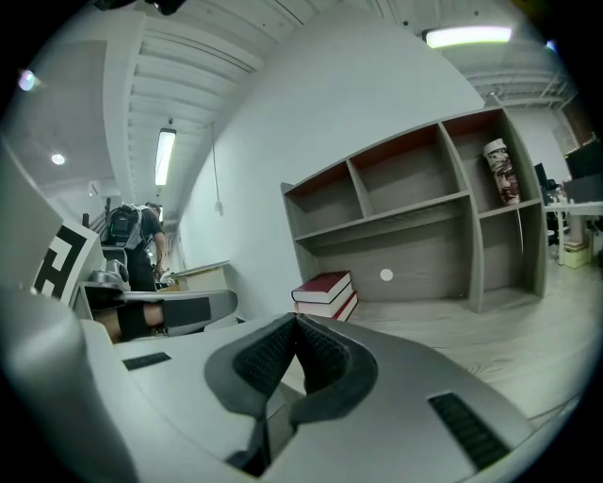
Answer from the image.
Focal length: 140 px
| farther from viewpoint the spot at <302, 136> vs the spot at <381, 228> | the spot at <302, 136> |
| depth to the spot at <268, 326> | 8.4 cm |
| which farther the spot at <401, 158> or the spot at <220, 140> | the spot at <220, 140> |
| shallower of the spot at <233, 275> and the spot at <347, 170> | the spot at <347, 170> |
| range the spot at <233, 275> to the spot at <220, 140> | 142.1 cm |
